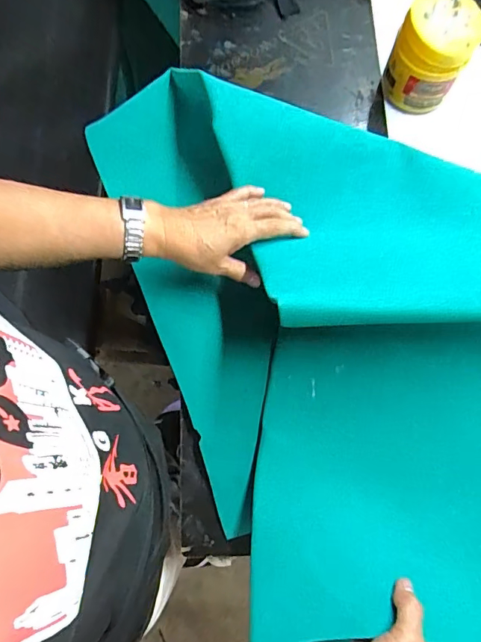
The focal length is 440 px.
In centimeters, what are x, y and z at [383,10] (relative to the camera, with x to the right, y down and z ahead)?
(21.5, -46.2, 71.2)

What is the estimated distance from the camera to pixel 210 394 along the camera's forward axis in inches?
20.57

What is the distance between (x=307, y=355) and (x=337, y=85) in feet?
1.276

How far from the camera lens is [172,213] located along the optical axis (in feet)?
1.538

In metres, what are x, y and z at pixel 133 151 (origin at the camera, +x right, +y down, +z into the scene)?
(-0.152, -0.238, 0.662)

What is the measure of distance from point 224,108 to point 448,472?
1.610 ft

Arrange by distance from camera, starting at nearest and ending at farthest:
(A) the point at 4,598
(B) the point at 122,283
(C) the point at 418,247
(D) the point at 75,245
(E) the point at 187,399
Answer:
(A) the point at 4,598 < (D) the point at 75,245 < (C) the point at 418,247 < (E) the point at 187,399 < (B) the point at 122,283

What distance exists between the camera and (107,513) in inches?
10.96

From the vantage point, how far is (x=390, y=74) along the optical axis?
58.7cm

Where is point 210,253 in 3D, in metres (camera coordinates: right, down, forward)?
(-0.030, -0.068, 0.466)

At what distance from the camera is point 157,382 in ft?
4.161

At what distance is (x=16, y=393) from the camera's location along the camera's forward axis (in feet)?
0.770

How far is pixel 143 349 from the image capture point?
3.436ft

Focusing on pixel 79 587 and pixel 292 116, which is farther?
pixel 292 116

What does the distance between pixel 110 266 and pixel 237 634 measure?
1.057m

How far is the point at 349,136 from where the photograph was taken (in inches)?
21.32

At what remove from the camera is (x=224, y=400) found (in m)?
0.522

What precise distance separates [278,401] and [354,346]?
11.0cm

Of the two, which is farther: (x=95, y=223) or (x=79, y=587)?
(x=95, y=223)

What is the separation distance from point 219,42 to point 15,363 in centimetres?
62.2

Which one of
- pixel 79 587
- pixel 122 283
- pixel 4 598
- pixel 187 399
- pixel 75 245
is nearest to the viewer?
pixel 4 598

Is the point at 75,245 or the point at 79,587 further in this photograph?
the point at 75,245

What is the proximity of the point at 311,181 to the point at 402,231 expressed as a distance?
0.123 metres
